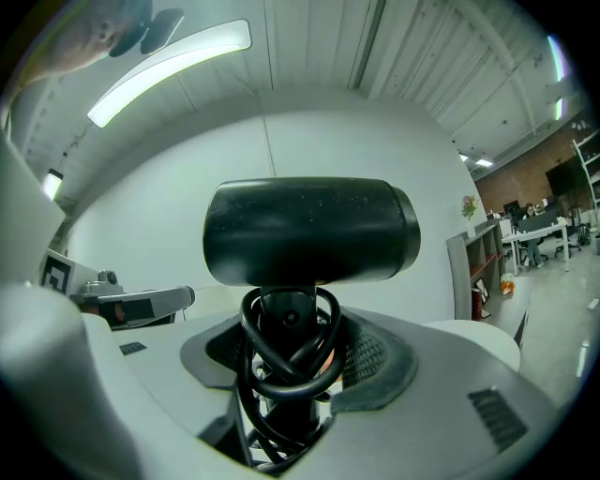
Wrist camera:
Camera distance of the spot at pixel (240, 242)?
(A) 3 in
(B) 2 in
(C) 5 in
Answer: A
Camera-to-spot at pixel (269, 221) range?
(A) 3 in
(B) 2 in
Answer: A
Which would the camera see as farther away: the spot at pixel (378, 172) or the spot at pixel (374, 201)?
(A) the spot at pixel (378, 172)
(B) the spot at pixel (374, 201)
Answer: A
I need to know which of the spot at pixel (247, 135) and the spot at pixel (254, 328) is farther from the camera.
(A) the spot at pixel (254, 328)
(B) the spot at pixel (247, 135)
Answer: B
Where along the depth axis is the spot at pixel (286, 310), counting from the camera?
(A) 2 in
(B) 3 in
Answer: B
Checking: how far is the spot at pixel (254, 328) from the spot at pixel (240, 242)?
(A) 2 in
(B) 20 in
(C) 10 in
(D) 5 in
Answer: A
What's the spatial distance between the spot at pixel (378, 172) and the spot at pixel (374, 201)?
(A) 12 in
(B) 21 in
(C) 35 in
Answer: C
